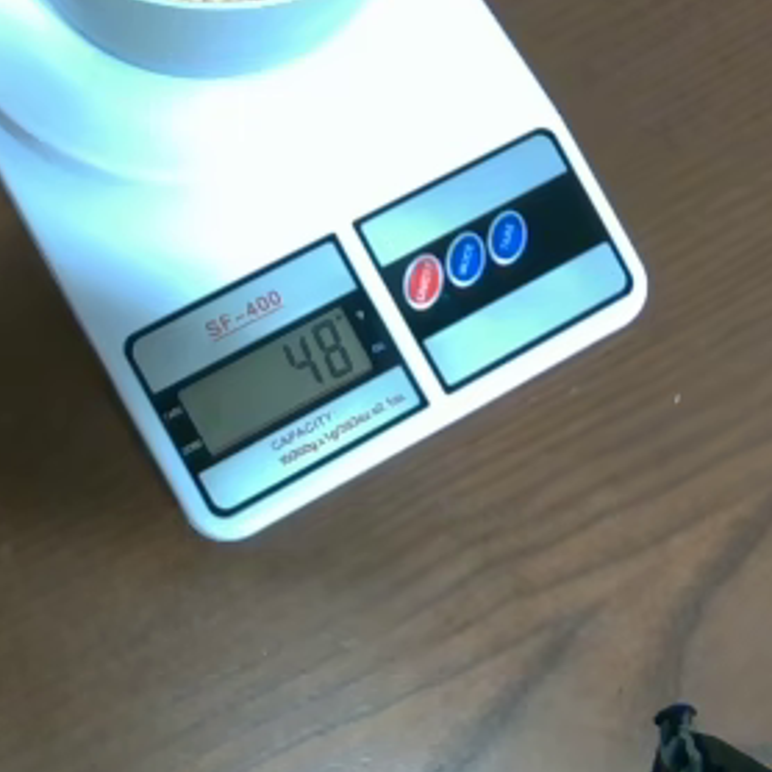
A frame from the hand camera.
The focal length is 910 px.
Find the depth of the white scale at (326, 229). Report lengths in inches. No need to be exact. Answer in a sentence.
Looking through the camera, the white scale at (326, 229) is about 10in away.
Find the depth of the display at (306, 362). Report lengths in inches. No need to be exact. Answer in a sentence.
Looking through the camera, the display at (306, 362) is about 10in away.
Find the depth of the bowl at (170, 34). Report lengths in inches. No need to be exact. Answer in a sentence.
Looking through the camera, the bowl at (170, 34) is about 8in away.
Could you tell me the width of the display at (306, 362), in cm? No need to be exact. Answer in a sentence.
The width of the display at (306, 362) is 2cm.
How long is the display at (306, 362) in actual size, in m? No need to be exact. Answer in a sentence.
Lengthwise, the display at (306, 362) comes in at around 0.05m.
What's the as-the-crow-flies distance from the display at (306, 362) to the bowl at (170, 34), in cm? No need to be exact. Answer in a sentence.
As the crow flies, the display at (306, 362) to the bowl at (170, 34) is 9cm.
